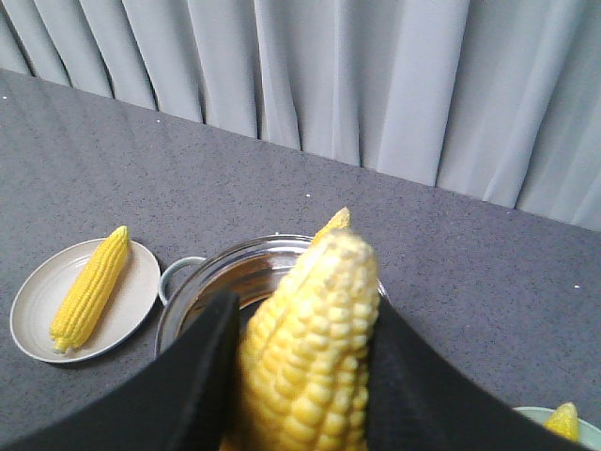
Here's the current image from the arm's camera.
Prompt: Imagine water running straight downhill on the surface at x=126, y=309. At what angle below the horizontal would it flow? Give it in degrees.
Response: 8°

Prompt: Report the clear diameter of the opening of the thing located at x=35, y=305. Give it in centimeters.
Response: 18.8 centimetres

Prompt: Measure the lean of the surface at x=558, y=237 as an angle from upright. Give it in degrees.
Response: 90°

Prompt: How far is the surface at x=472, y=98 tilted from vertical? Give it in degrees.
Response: 1°

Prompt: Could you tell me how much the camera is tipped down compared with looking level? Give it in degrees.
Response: 47°

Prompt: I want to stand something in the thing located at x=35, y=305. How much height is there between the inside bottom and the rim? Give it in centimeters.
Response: 1.7 centimetres

